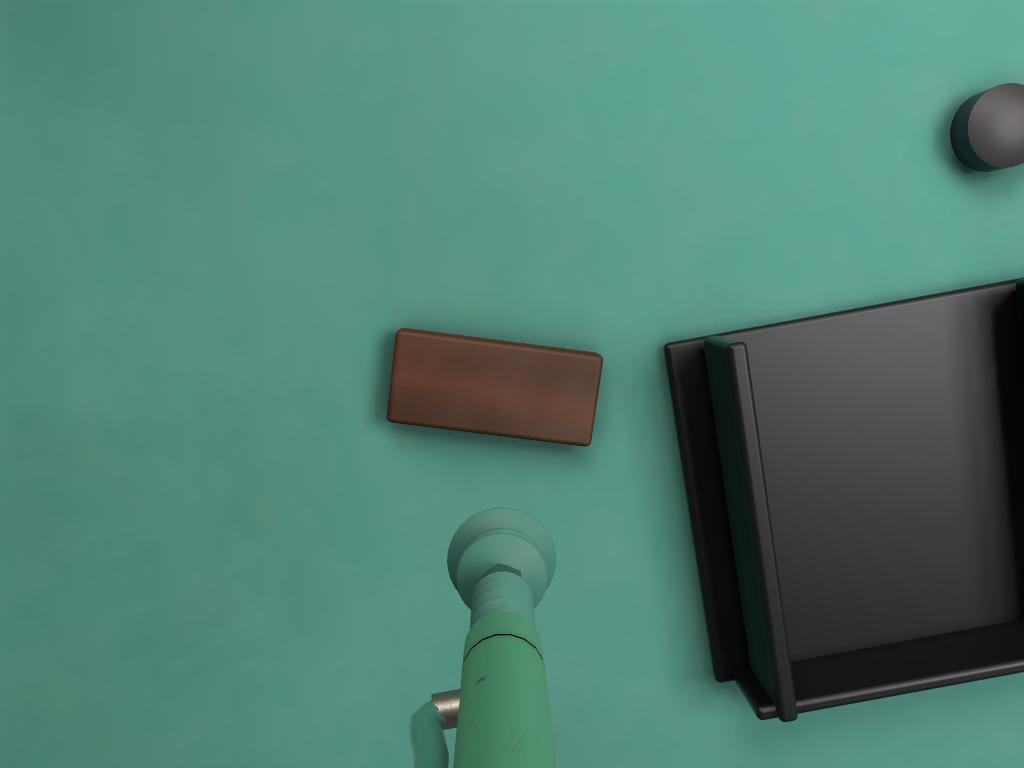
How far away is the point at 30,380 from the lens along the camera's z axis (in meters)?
0.402

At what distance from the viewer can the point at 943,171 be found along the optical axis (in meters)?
0.399

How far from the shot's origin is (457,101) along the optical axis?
388 millimetres

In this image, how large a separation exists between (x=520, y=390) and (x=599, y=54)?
17.9 centimetres

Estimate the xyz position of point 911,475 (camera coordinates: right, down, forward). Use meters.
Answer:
(0.222, 0.051, 0.413)

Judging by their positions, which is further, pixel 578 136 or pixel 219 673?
pixel 219 673

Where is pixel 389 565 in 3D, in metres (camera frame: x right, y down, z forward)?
(-0.069, 0.103, 0.421)

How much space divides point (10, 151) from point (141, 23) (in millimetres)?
95

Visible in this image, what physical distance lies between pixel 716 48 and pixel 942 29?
119 mm

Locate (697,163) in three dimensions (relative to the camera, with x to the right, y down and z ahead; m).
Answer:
(0.099, -0.117, 0.395)

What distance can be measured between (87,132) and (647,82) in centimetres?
29.2

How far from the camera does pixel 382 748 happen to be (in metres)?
0.436

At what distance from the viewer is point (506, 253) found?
1.309 ft

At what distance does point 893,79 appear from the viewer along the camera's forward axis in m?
0.392

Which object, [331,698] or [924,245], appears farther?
[331,698]

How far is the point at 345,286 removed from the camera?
15.72 inches

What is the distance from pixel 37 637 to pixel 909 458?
0.500 m

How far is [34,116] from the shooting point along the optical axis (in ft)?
1.258

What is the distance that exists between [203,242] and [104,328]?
0.234 feet

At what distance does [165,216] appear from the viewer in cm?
39.2
